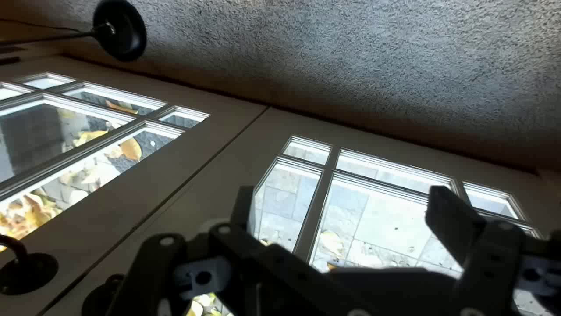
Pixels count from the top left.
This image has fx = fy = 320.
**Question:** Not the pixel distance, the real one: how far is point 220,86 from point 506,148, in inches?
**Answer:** 39.7 in

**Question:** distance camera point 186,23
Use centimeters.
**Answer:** 114.4 cm

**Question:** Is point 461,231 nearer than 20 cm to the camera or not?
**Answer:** Yes

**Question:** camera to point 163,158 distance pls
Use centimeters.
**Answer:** 74.9 cm

